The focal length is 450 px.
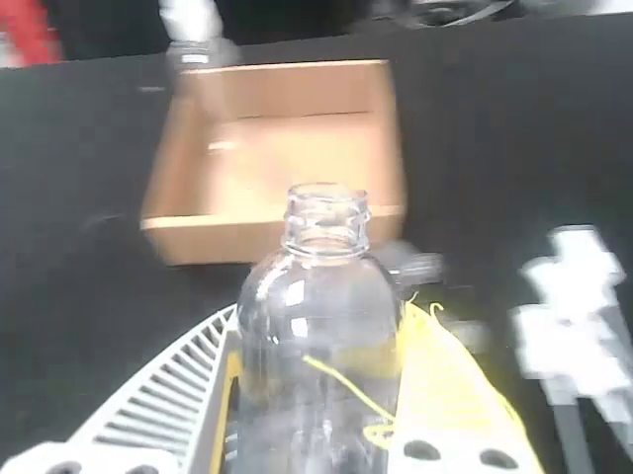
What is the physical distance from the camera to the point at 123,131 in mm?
397

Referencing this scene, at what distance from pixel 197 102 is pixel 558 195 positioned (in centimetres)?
28.8

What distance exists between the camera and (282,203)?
1.134 ft

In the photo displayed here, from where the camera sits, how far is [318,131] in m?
0.378

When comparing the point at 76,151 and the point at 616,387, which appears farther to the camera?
the point at 76,151

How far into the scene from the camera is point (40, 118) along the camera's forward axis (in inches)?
16.43

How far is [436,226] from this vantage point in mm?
320

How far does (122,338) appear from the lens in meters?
0.299

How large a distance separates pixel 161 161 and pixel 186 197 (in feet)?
0.180

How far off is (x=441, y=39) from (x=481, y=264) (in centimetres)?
22.8

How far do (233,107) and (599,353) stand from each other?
1.050 feet

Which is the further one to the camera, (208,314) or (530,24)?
(530,24)

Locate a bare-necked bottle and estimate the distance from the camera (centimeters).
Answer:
[316, 252], 10.2 centimeters

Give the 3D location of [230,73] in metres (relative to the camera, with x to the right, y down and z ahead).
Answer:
(-0.060, -0.127, 0.367)

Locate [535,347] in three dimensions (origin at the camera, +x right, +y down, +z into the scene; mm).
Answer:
(140, 71, 273)

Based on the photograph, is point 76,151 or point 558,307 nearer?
point 558,307

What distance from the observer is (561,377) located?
26.4 centimetres

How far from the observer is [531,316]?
28.3cm
